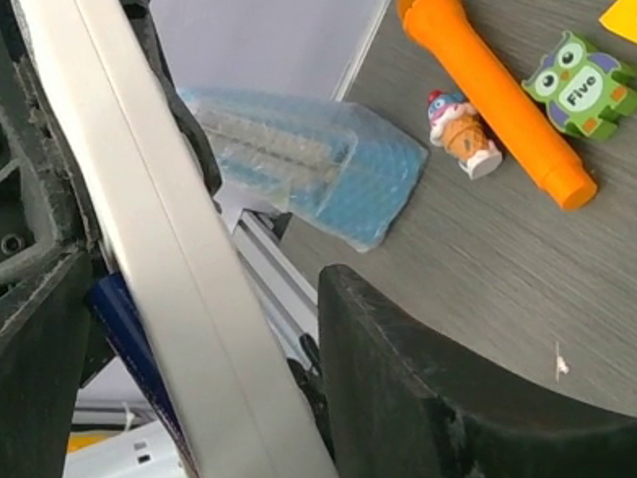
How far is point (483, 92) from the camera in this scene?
1.714 feet

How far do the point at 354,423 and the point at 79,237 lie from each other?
2.64 inches

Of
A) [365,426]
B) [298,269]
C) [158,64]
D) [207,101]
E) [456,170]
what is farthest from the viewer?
[298,269]

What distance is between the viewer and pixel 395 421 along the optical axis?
3.38 inches

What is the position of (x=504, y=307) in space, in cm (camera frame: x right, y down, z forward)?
(12.8, 4.8, 52.7)

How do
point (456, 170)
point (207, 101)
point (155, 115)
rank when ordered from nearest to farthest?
point (155, 115), point (207, 101), point (456, 170)

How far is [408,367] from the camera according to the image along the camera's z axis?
9.1 centimetres

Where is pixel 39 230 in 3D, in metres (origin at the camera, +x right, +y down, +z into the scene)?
(-0.069, -0.002, 0.167)

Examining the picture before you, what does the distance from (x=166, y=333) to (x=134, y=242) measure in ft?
0.056

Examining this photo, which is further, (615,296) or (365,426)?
(615,296)

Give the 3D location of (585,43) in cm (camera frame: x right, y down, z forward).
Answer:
(17.3, -12.9, 48.4)

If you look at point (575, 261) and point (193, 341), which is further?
point (575, 261)

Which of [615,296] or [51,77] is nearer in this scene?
[51,77]

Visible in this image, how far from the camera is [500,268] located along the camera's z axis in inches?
20.95

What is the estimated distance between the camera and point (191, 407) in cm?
11.0

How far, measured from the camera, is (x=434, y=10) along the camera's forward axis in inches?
21.89

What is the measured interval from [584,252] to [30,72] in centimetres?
40.5

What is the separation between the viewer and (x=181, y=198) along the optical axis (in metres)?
0.123

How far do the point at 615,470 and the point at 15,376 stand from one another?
0.069 m

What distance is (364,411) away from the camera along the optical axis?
0.330 feet

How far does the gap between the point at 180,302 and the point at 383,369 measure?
39 mm

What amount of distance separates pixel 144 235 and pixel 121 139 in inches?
0.78

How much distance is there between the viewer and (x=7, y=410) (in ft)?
0.273
